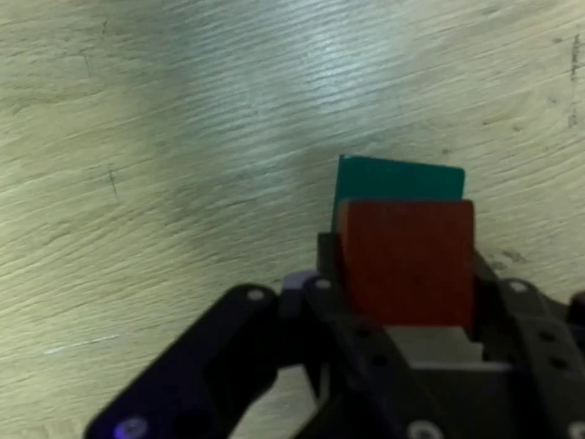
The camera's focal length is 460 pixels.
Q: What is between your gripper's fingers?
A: A red block
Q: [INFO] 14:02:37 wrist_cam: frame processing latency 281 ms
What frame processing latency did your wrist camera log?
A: 281 ms
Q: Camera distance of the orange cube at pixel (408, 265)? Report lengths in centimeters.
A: 14.1 cm
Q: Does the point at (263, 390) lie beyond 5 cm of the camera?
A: yes
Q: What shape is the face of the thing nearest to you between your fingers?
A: Its face is roughly square.
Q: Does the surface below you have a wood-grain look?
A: Yes, it does
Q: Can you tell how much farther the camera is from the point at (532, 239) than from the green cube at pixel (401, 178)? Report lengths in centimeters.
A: 3.1 cm
